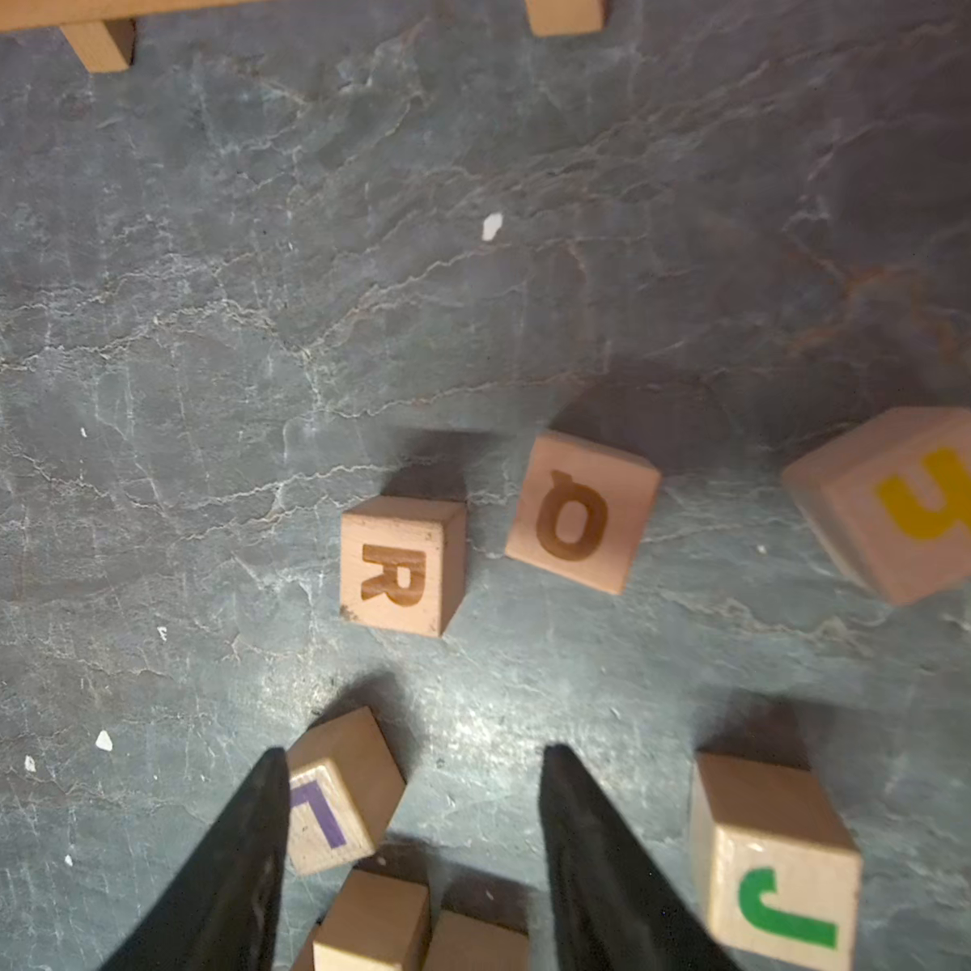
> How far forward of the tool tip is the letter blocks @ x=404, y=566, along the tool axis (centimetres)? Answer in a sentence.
In the pointing direction, the distance still to close between the jaws and the letter blocks @ x=404, y=566 is 5.9cm.
